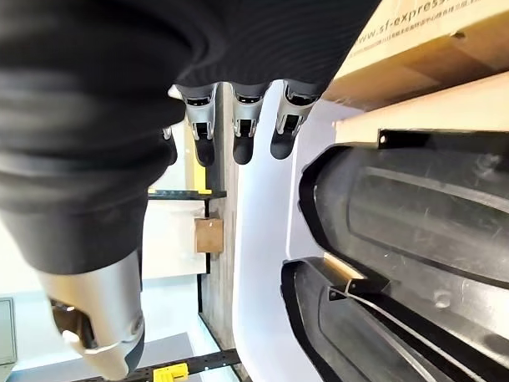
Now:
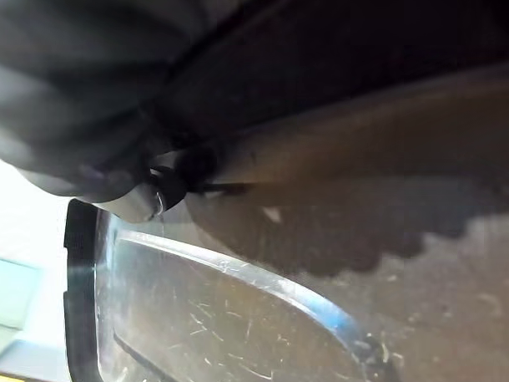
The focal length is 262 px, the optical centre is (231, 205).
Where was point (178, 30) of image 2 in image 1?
on the gripper
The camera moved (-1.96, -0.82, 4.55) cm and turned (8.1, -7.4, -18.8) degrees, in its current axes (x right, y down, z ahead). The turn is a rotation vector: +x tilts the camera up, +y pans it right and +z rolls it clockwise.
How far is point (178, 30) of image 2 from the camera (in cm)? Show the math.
Match in image 1: it moves with the camera, so can't triangulate
Depth by eye ≈ 5.5 cm
